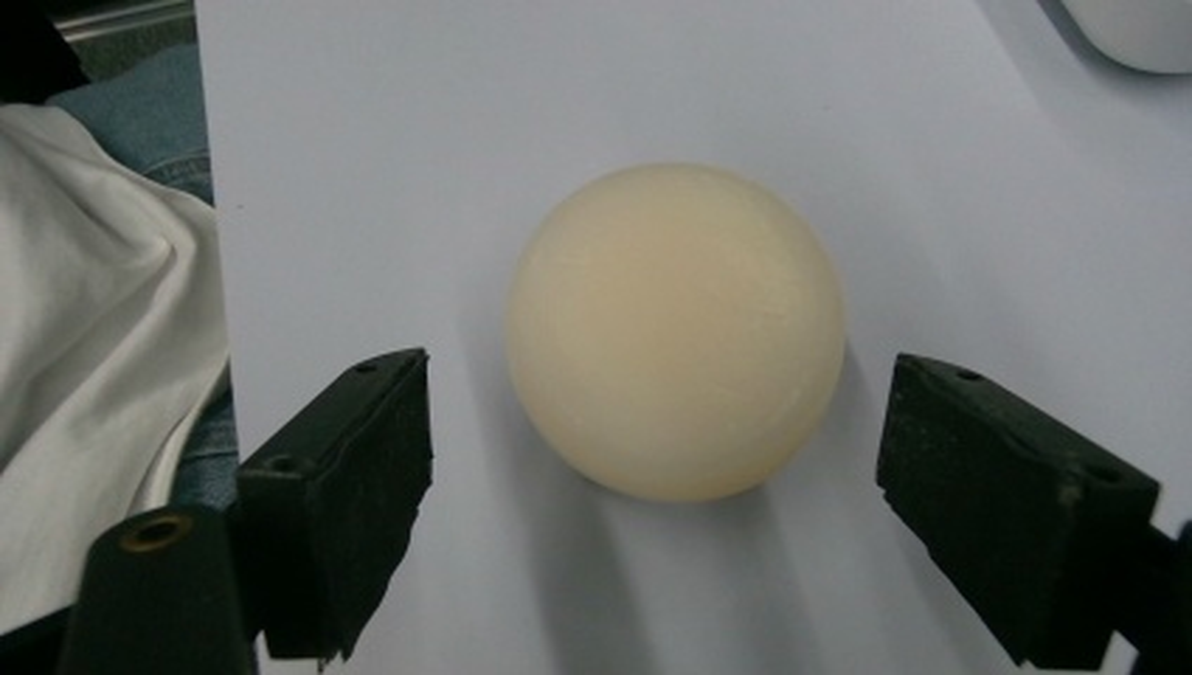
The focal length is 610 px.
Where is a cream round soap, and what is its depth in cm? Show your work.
Pixel: (676, 307)
Edges: (676, 164), (676, 499)
Apparent size = 499 − 164 = 335 px
Physical size ≈ 6.6 cm
Depth = focal length × physical size / apparent size = 610 × 6.6 / 335 = 12.0 cm
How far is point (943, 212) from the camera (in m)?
0.154
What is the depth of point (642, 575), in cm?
13.1
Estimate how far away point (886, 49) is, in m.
0.171
